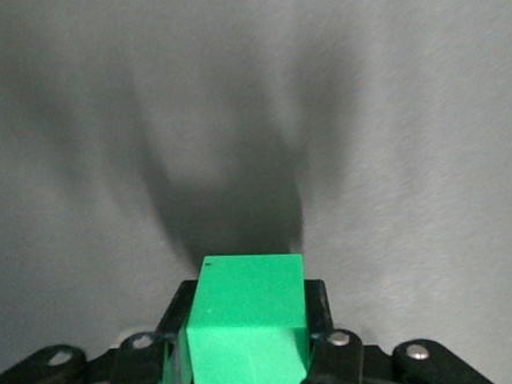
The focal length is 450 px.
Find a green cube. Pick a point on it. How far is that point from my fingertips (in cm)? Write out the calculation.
Where the fingertips would meet: pixel (253, 325), depth ≈ 16.4 cm
Green cube: pixel (248, 336), depth ≈ 12.6 cm
Ahead = object depth - fingertip depth = 12.6 - 16.4 = -3.8 cm
Right of the fingertips ≈ 0.1 cm
Down from the fingertips ≈ -1.1 cm
Distance = √(ahead² + right² + down²) = √((-3.8)² + 0.1² + (-1.1)²) = 4.0 cm
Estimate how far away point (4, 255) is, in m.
0.179
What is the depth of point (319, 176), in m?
0.165
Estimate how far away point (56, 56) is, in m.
0.152
